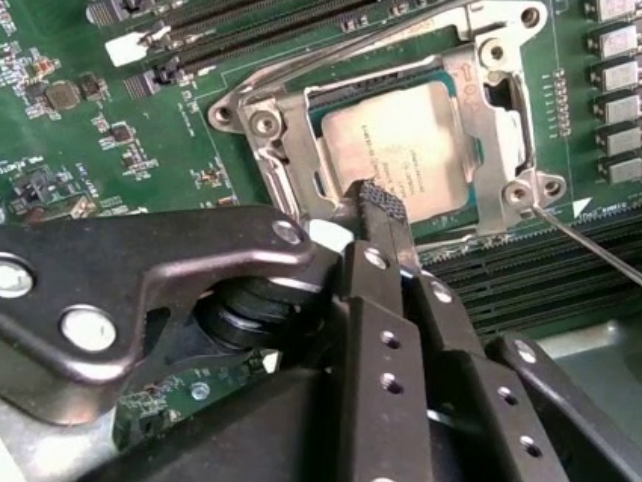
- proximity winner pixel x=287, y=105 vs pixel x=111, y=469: pixel x=111, y=469
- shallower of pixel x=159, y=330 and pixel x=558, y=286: pixel x=159, y=330
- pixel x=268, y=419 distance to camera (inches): 3.0
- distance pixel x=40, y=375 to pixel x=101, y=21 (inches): 4.5
